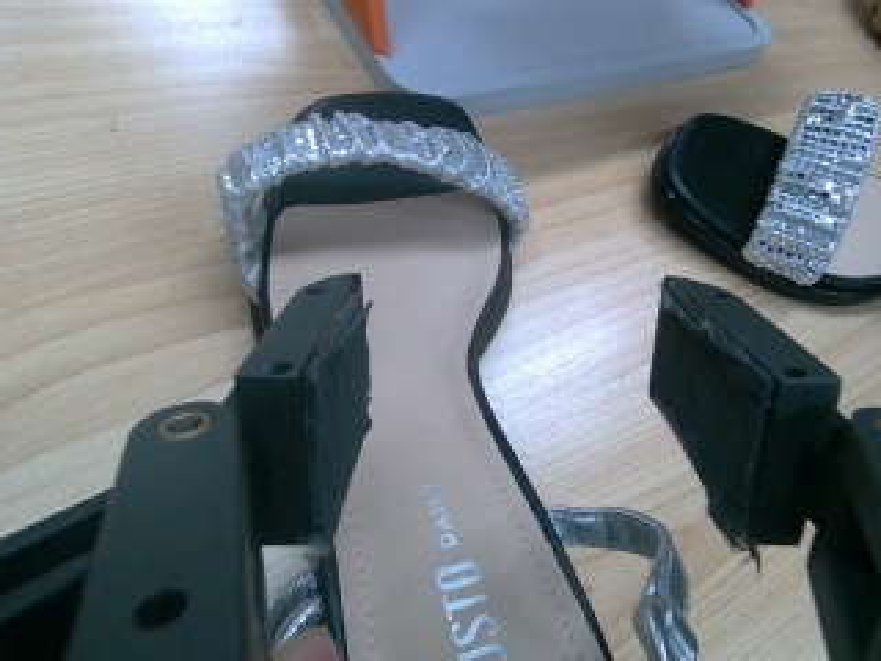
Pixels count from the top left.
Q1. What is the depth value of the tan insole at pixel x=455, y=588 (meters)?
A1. 0.119 meters

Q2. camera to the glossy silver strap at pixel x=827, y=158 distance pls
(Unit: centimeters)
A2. 23.4 centimeters

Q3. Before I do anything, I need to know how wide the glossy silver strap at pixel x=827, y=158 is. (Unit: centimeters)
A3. 2.9 centimeters

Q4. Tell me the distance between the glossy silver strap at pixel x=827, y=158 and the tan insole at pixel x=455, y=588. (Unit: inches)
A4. 8.6 inches

